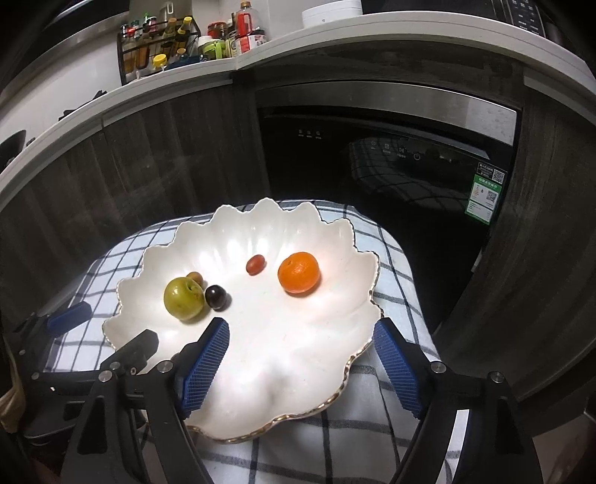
(1) Please tell me the depth of the white scalloped plate seen at (335, 335) as seen from the camera. Reply in plain English.
Solution: The white scalloped plate seen at (335, 335) has a depth from the camera of 197 mm.
(2) Please tell me the depth of the orange seen at (299, 276) as seen from the camera. Reply in plain English.
Solution: The orange seen at (299, 276) has a depth from the camera of 236 mm.
(3) Please tell me the depth of the small red fruit seen at (255, 264) as seen from the camera. Reply in plain English.
Solution: The small red fruit seen at (255, 264) has a depth from the camera of 284 mm.
(4) Please tell me the depth of the spot at pixel (346, 170) as seen from the camera. Reply in plain English.
Solution: The spot at pixel (346, 170) has a depth from the camera of 434 mm.
(5) Please tell me the depth of the yellow-green fruit seen at (183, 298) as seen from the camera. Reply in plain English.
Solution: The yellow-green fruit seen at (183, 298) has a depth from the camera of 219 mm.
(6) Please tell me the depth of the dark plum seen at (215, 297) as seen from the camera. Reply in plain English.
Solution: The dark plum seen at (215, 297) has a depth from the camera of 238 mm.
(7) Determine whether the spot at pixel (273, 415) is positioned farther from the camera than the spot at pixel (220, 169). Answer yes or no.
Solution: no
(8) What is the depth value of the spot at pixel (358, 266)? Reply in plain English.
Solution: Relative to the camera, the spot at pixel (358, 266) sits at a depth of 212 mm.
